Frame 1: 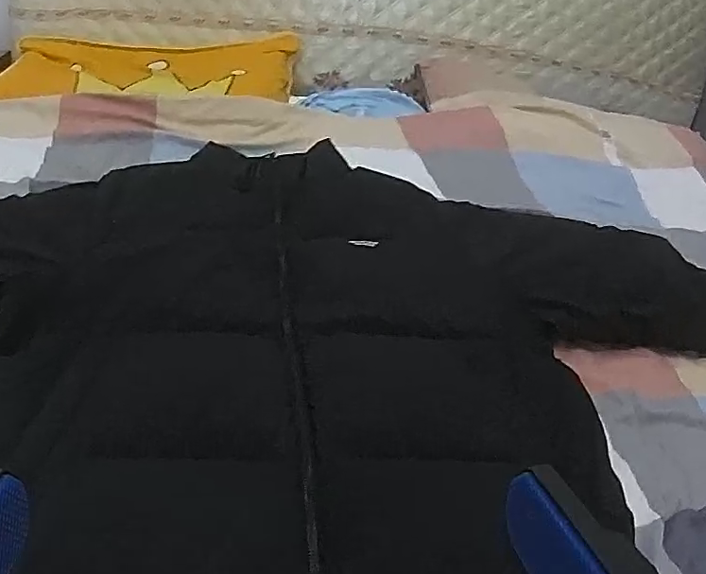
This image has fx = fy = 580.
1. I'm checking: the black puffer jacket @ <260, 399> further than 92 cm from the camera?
No.
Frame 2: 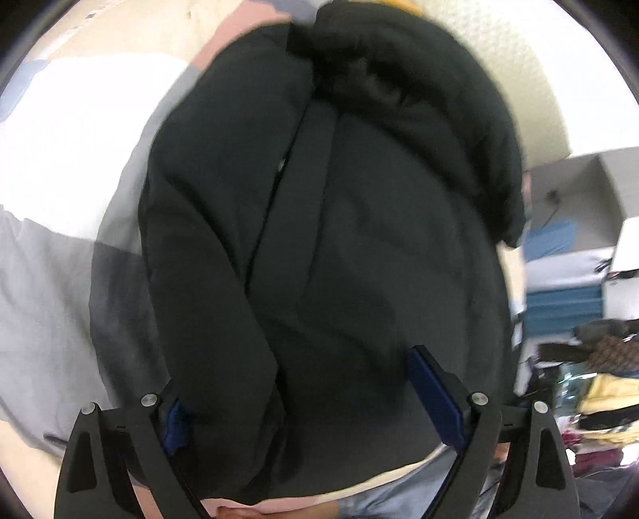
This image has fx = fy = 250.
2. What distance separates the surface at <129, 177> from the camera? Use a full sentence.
The estimated depth of the surface at <129, 177> from the camera is 12.8 cm.
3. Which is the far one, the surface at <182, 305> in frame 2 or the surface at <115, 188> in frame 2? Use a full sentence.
Between the surface at <182, 305> in frame 2 and the surface at <115, 188> in frame 2, the greater distance from the camera belongs to the surface at <115, 188> in frame 2.
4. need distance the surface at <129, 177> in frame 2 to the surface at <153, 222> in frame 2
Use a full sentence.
Measured point to point, the surface at <129, 177> in frame 2 and the surface at <153, 222> in frame 2 are 9.3 cm apart.
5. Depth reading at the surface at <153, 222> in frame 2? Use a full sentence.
The surface at <153, 222> in frame 2 sits 8.5 cm from the camera.
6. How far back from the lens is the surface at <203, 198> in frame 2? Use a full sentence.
Looking through the camera, the surface at <203, 198> in frame 2 is about 9.4 cm away.
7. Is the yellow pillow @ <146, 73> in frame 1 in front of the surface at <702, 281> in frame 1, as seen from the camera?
No.
